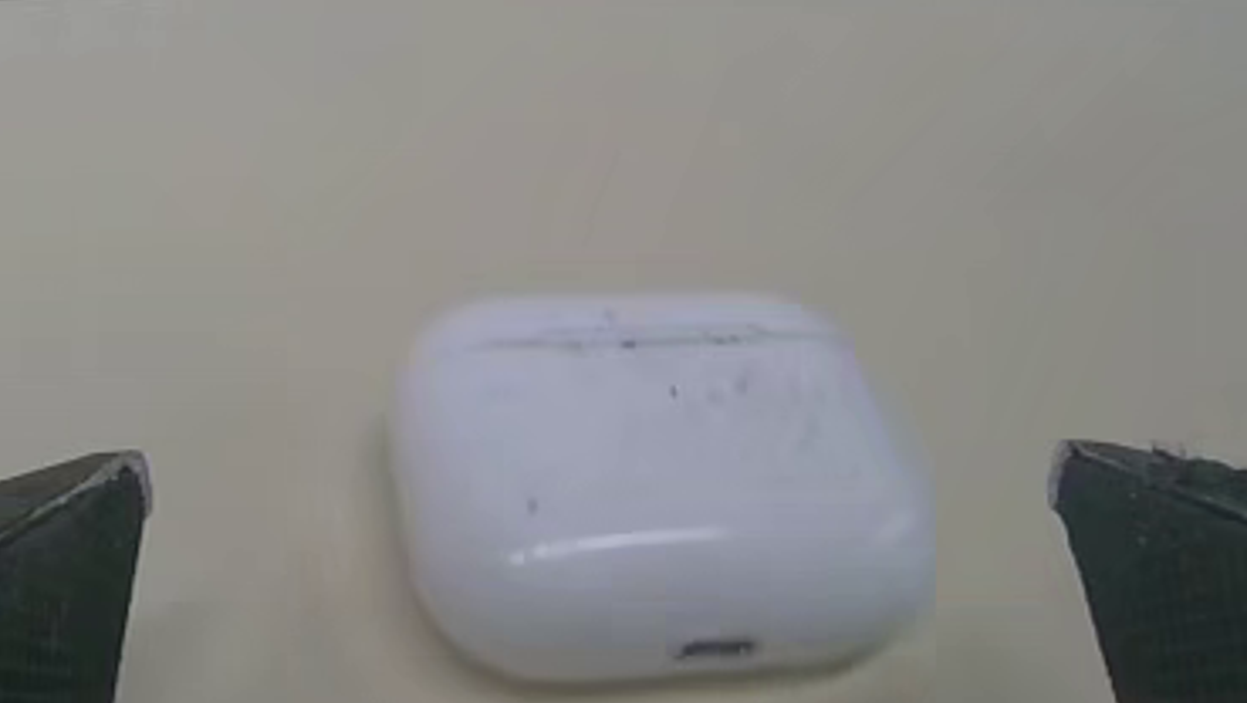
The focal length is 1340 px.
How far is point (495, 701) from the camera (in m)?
0.132
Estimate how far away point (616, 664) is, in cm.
12.6
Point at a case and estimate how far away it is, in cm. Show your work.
Pixel: (660, 478)
Edge pixels: (397, 490), (927, 490)
Apparent size = 927 − 397 = 530 px
Actual size ≈ 5.4 cm
Depth = focal length × actual size ÷ apparent size = 1340 × 5.4 ÷ 530 = 13.7 cm
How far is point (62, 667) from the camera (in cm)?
8.1
